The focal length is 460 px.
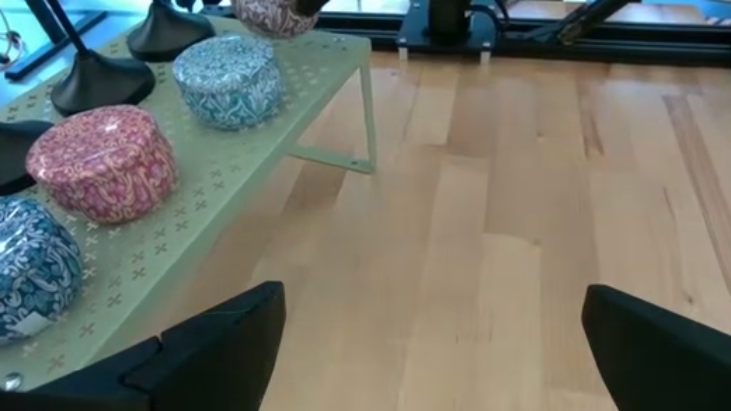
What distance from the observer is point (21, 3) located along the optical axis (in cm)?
300.9

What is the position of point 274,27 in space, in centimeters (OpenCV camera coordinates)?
(-6.2, -12.2, 31.9)

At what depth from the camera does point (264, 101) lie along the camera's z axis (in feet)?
0.933

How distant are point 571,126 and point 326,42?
28.5cm

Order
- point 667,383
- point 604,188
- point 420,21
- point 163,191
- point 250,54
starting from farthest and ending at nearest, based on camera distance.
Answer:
point 420,21
point 604,188
point 250,54
point 163,191
point 667,383

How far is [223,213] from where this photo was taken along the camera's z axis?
0.826ft

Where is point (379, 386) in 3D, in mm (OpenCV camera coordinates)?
(10, 126, 311)

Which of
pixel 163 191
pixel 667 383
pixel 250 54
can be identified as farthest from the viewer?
pixel 250 54

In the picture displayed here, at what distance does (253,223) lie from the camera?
42.9 centimetres

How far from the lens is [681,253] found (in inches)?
14.24

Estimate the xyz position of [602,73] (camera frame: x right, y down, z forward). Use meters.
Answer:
(0.295, -0.164, 0.552)

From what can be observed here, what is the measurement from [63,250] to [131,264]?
0.031m

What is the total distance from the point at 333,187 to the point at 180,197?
0.684 ft

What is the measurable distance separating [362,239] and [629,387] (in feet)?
1.066

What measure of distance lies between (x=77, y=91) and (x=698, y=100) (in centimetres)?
60.7

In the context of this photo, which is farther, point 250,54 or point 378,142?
point 378,142

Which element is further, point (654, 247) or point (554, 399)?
point (654, 247)

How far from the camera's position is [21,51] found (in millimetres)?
2605

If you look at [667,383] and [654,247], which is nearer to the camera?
[667,383]

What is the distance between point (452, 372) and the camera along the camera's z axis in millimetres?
313

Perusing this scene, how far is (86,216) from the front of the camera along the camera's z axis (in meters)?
0.238

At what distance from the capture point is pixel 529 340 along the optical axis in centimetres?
32.3

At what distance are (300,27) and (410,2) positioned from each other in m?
0.414
